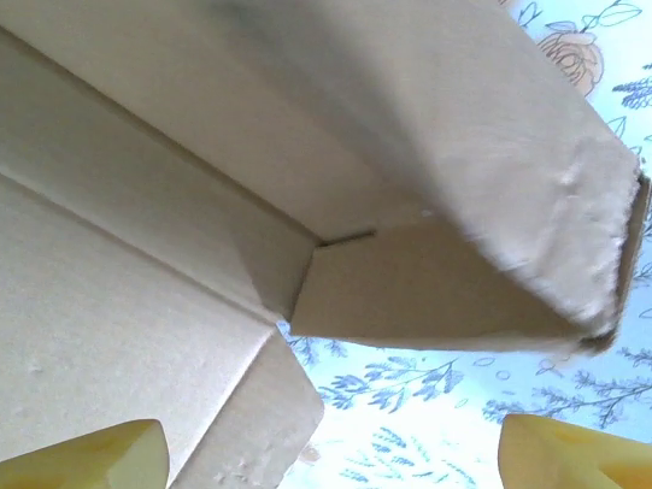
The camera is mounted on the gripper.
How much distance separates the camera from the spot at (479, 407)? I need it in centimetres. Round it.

about 25 cm

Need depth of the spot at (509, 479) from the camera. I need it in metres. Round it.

about 0.09 m

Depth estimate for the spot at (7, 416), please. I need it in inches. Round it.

about 8 in

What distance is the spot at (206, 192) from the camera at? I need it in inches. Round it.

about 9 in

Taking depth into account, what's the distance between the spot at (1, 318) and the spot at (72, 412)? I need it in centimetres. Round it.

about 5 cm

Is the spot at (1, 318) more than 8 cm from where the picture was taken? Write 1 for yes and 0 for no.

1

